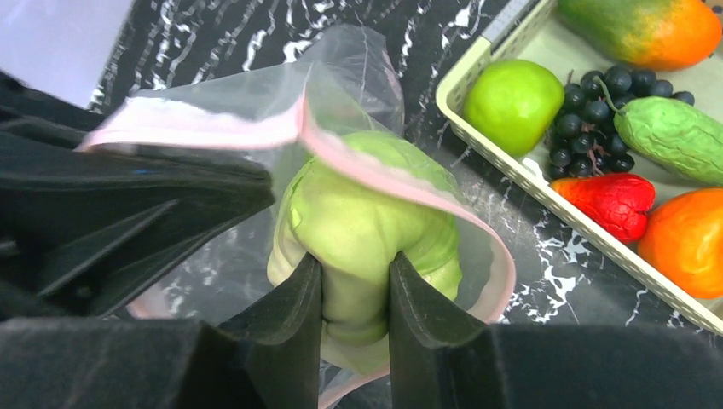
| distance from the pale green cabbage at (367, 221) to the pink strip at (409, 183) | 2.1 cm. |
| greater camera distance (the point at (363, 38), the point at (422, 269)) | The point at (363, 38). |
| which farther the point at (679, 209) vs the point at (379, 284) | The point at (679, 209). |
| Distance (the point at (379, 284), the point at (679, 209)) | 26.3 cm. |
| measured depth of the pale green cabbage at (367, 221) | 12.5 cm. |
